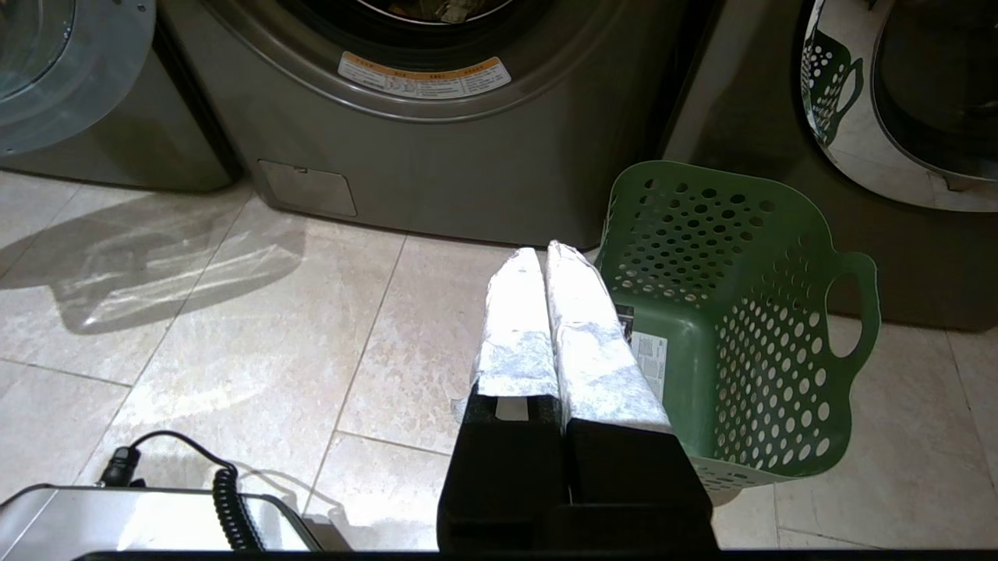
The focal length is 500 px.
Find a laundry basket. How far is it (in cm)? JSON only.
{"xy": [725, 312], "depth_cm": 83.8}
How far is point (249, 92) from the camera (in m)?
0.75
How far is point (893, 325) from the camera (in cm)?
91.8
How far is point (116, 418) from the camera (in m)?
0.78
